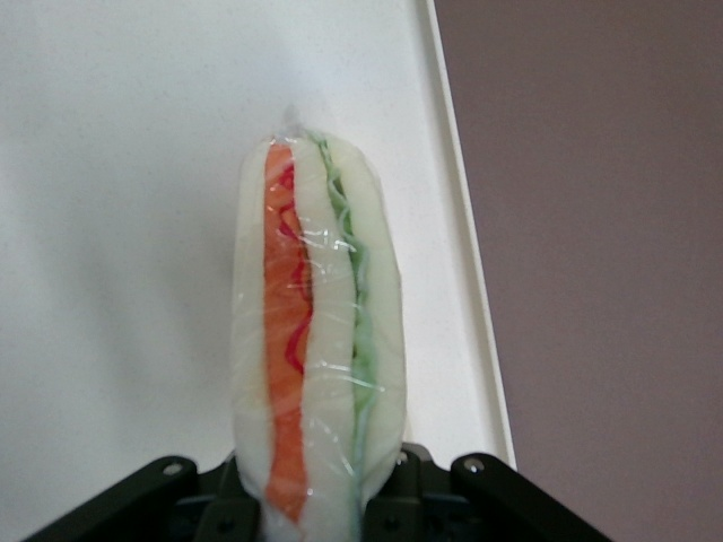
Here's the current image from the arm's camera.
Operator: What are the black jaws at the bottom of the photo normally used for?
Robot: They are normally used for grasping and holding objects.
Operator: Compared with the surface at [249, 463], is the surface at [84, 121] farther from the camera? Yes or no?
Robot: yes
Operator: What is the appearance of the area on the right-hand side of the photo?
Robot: It is a plain, brownish-mauve surface with nothing on it.
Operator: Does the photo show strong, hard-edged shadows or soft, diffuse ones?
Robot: The shadows in the photo are soft and diffuse.
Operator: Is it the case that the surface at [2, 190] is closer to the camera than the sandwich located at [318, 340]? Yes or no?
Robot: no
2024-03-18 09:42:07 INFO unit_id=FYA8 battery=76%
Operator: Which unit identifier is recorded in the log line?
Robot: The identifier is FYA8.
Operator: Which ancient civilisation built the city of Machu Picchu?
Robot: Machu Picchu was built by the Inca civilisation.
